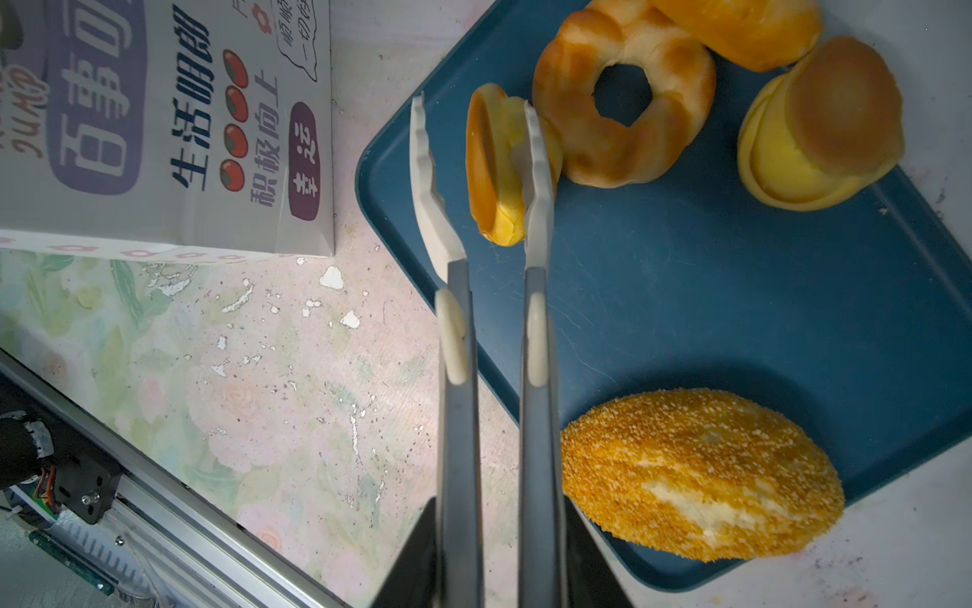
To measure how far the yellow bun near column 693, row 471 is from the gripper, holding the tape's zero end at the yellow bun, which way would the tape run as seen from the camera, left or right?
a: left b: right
a

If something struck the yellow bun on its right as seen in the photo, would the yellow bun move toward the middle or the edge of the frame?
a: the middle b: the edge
a

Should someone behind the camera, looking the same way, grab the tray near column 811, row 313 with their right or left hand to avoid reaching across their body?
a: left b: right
b

